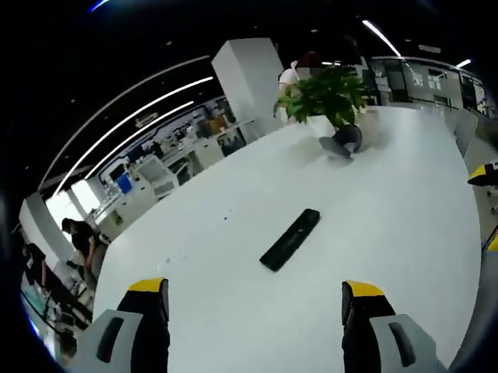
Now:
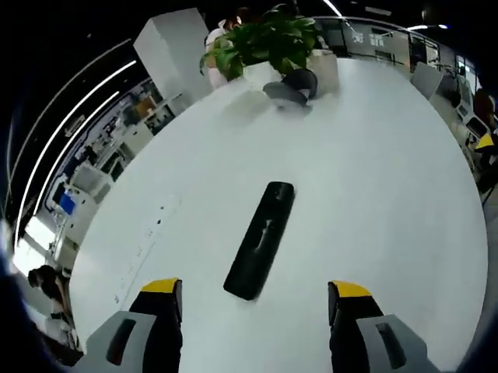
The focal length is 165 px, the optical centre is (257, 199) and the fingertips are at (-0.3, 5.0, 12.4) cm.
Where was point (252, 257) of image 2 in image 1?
[282, 247]
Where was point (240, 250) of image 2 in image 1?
[276, 243]
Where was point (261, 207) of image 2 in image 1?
[297, 221]
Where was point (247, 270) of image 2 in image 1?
[276, 255]
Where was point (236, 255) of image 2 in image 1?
[273, 245]
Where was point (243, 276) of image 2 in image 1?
[273, 257]
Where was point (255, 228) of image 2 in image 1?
[290, 232]
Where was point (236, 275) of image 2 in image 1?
[270, 255]
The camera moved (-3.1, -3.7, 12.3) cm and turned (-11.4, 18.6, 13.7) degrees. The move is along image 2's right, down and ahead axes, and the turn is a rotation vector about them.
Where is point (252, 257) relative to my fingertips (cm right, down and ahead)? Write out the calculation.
Match in image 1: (282, 247)
Lens distortion: small
Corrected for the turn = (282, 247) rotated by (11.4, -18.6, -13.7) degrees = (235, 212)
Parallax in y = 212 − 257 = -45 px
Pixels from centre = 212 − 199 = 13 px
Depth = (focal length × move down − pixels from centre × move ahead) ÷ parallax = (165 × (-3.7) − 13 × 12.3) ÷ (-45) = (-610.5 − 159.9) ÷ (-45) = -770.4 ÷ (-45) = 17.1 cm
Right of the camera ≈ -0.5 cm
Down from the camera ≈ 6.3 cm
From the fingertips = (right, down, depth) − fingertips = (-0.5, 6.3, 17.1) − (-0.3, 5.0, 12.4) = (-0.2, 1.3, 4.7) cm
Between the fingers? no
